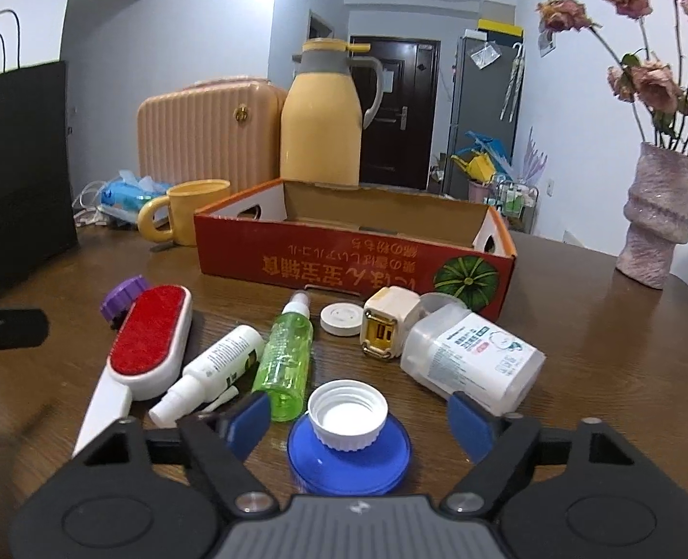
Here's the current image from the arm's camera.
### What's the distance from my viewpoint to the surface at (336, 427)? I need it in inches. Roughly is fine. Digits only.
7

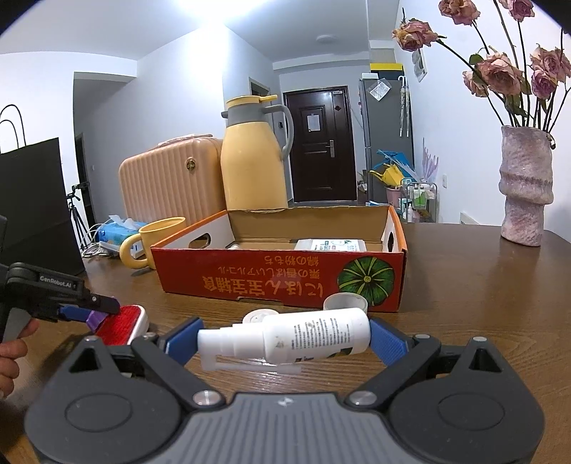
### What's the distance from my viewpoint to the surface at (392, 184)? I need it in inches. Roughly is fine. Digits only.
96

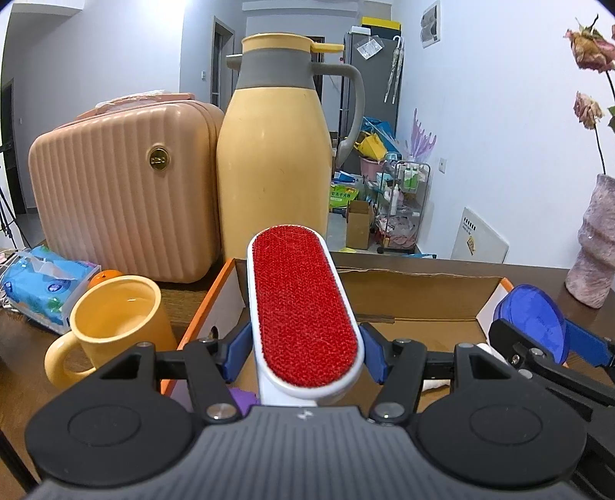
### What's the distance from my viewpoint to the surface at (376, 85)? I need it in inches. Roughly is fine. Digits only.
93

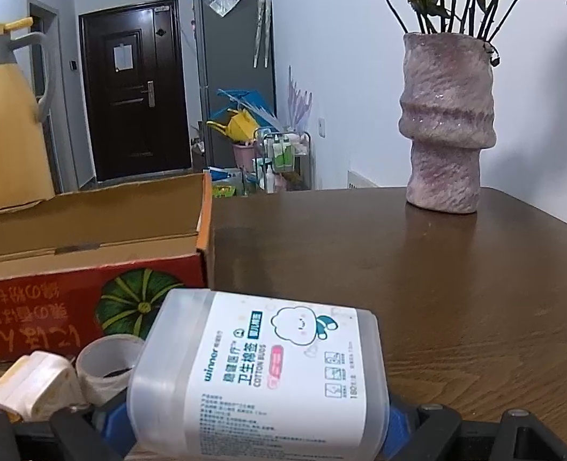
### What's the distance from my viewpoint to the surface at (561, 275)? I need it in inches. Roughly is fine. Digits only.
13

